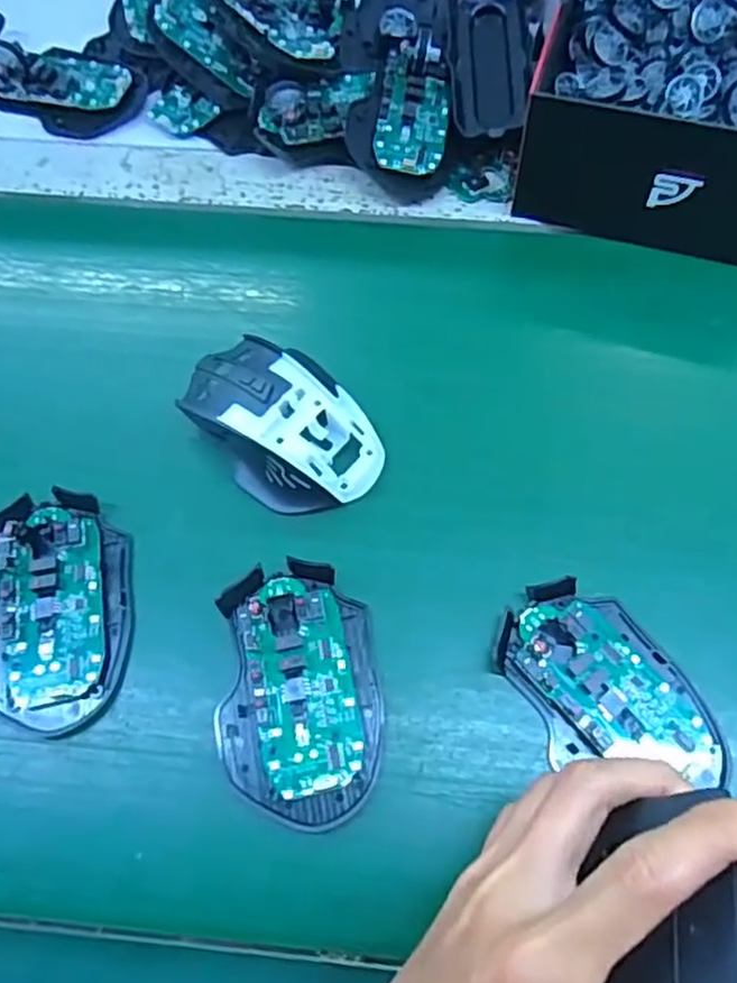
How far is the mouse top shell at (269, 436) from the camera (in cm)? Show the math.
Opposite edges: (224, 350), (345, 504)
Physical size ≈ 10.4 cm
Apparent size = √((345 - 224)² + (504 - 350)²) = 196 px
Focal length ≈ 730 px
Distance = focal length × physical size / apparent size = 730 × 10.4 / 196 = 38.7 cm
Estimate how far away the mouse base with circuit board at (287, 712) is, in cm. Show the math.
Opposite edges: (299, 559), (297, 829)
Physical size ≈ 12.5 cm
Apparent size = √((299 - 297)² + (829 - 559)²) = 270 px
Distance = focal length × physical size / apparent size = 730 × 12.5 / 270 = 33.8 cm
